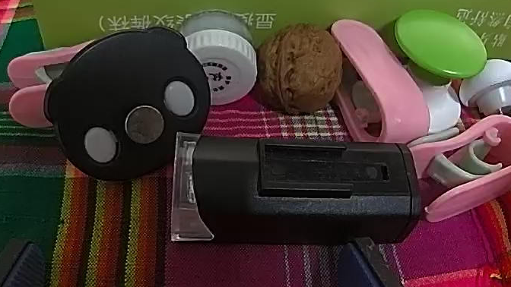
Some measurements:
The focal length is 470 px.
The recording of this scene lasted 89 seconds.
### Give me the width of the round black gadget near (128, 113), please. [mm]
46

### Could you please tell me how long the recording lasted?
The recording lasted 89 seconds.

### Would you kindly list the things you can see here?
Walnut, black devices, pink clips, white-lidded container, green-topped knob, green box, patterned cloth.

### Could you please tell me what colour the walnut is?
The walnut is brown.

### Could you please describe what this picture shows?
Several small items, including a walnut and some black, pink and white plastic objects, sit on a colourful woven cloth in front of a green box.

